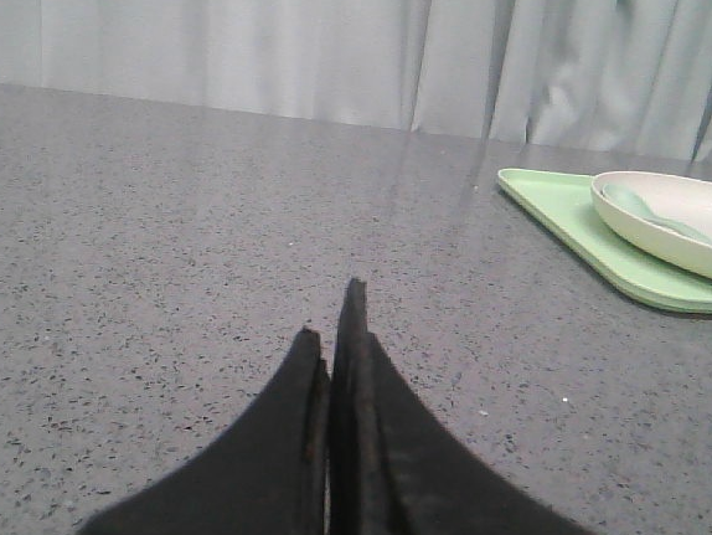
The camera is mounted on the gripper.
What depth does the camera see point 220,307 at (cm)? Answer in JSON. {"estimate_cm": 31}
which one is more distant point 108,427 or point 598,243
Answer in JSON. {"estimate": "point 598,243"}
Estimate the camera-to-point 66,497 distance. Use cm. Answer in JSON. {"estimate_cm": 20}
